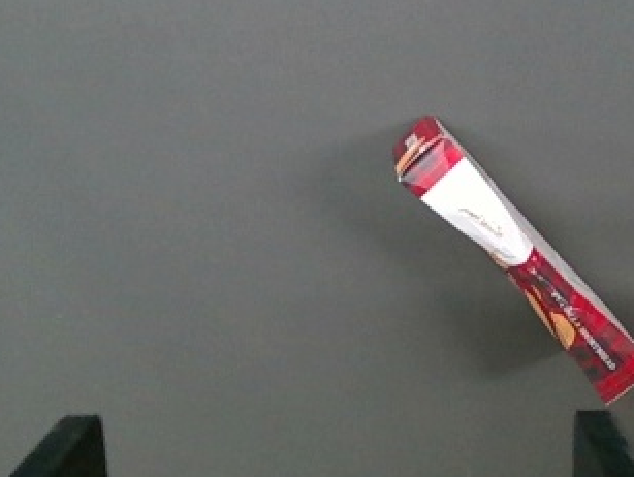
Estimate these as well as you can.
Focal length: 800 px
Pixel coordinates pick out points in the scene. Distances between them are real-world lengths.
1. Now find how far the point at (226, 323) is from the point at (162, 337). No need to be exact. Tell me briefly.
53 mm or so.
2. The point at (162, 337) is how far from the camera? No need to be exact. Answer in a sentence.
It's about 652 mm away.
3. Distance between the point at (42, 207) and the point at (292, 96) please
No need to be exact. Answer in a sentence.
They're about 211 mm apart.
4. Along the viewing direction, how far away is the point at (292, 96)? No need to be exact. Answer in a sentence.
I'd say 585 mm.
5. Range to the point at (288, 112)? No need to be exact. Answer in a sentence.
The depth is 589 mm.
